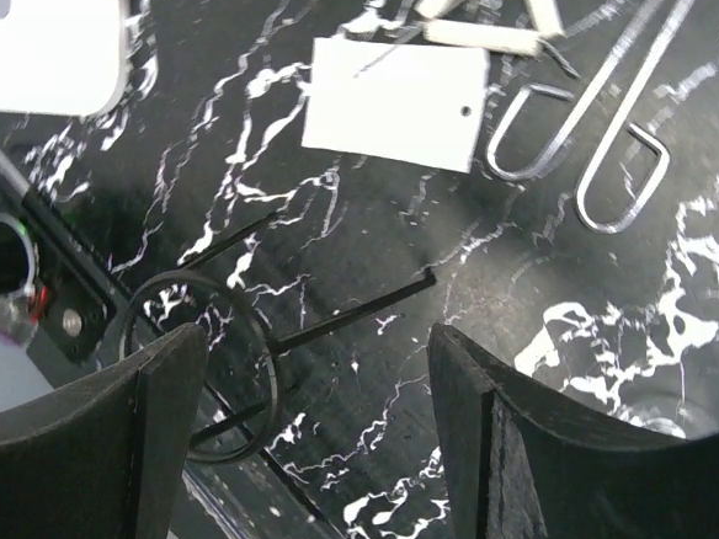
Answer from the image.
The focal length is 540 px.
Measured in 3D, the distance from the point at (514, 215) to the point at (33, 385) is 42.9cm.
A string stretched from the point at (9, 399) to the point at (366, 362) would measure 36.7cm.
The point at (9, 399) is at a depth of 47.6cm.
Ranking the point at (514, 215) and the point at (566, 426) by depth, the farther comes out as the point at (514, 215).
